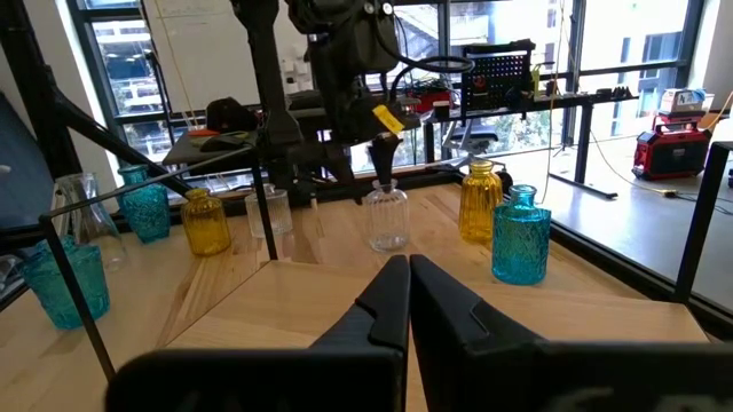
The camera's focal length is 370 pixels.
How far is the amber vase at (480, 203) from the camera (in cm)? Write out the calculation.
Physical span ~ 12.1 cm
Edge pixels: (477, 243), (485, 160)
Span in pixels = sqrt((485 - 477)**2 + (243 - 160)**2) = 83 px
Distance = focal length * physical span / span in pixels = 370 * 12.1 / 83 = 53.9 cm
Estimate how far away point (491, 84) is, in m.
2.36
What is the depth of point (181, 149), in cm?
112.0
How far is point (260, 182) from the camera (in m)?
0.41
